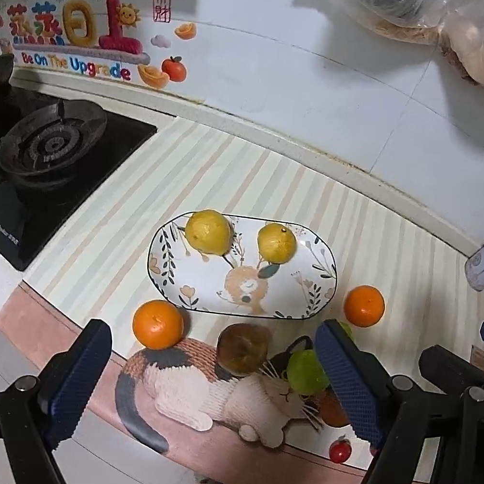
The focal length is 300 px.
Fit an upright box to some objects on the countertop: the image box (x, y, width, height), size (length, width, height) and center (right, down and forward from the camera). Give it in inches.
- red cherry tomato: [329, 439, 23, 25]; [1.4, 1.0, 1.0]; [5.4, 11.0, 12.2] in
- orange fruit: [132, 300, 52, 50]; [2.4, 2.1, 1.9]; [-4.2, 4.4, 14.0] in
- orange fruit: [344, 285, 41, 43]; [2.2, 2.2, 1.9]; [7.1, 4.0, 16.2] in

